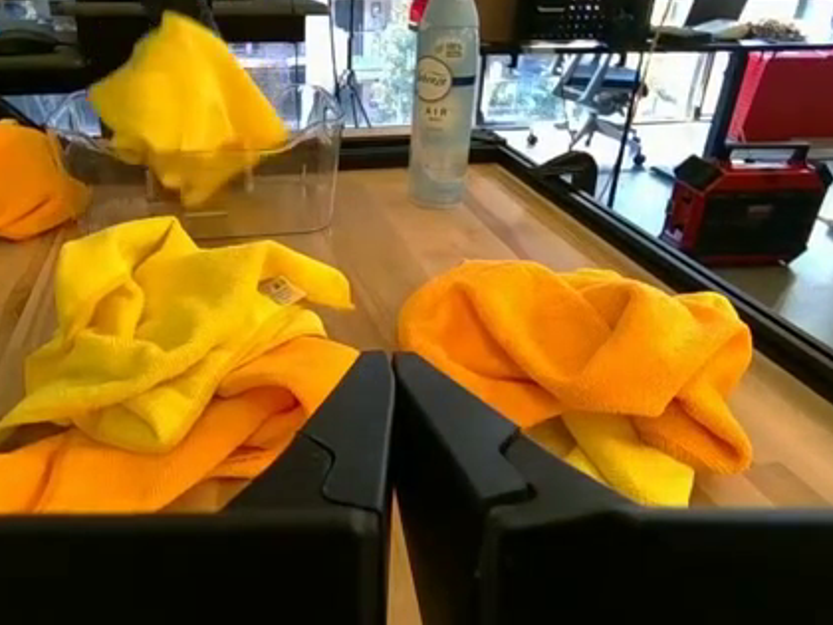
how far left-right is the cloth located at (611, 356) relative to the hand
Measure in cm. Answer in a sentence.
For the fingers to line up with the cloth located at (611, 356), the hand should shift 12.5 cm right.

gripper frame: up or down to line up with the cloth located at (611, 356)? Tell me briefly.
The gripper should go down.

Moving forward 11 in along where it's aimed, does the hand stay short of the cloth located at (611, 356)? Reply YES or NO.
NO

